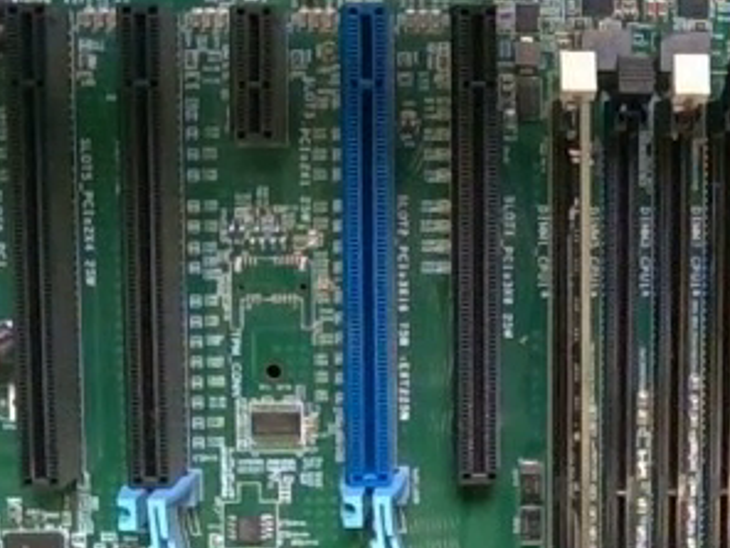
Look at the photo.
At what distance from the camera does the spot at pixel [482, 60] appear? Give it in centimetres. 18.4 cm or so.
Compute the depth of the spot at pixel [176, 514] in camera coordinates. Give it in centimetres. 19.9 cm from the camera.
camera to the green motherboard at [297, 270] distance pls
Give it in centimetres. Roughly 19.6 cm.
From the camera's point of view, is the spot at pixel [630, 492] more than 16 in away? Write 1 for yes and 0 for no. 0
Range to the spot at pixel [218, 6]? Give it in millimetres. It's roughly 193 mm from the lens.
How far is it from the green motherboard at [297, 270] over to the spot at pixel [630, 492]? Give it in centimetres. About 8.0 cm, straight-line.
